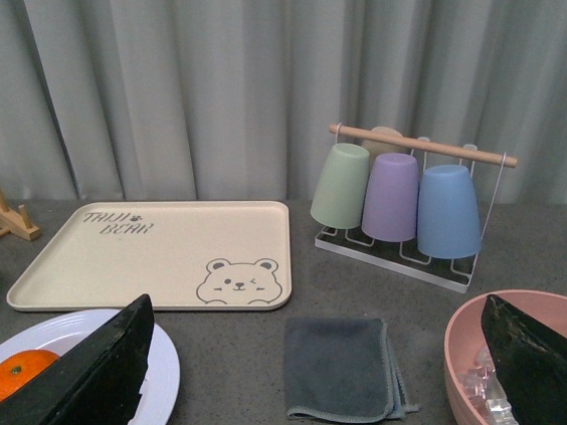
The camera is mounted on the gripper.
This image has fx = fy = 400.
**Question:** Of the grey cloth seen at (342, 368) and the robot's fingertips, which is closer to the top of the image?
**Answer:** the robot's fingertips

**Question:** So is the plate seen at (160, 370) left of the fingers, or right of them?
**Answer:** left

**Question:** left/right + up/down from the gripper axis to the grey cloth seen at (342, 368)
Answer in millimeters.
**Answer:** 62 mm to the right, 289 mm down

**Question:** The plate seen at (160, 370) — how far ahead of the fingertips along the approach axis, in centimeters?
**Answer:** 19.4 cm

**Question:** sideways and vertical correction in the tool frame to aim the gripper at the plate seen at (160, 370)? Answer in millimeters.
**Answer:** 126 mm to the left, 268 mm down

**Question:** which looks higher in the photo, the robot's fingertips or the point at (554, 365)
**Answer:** the robot's fingertips

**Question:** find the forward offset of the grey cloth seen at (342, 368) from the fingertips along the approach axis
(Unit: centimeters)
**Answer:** 21.4 cm

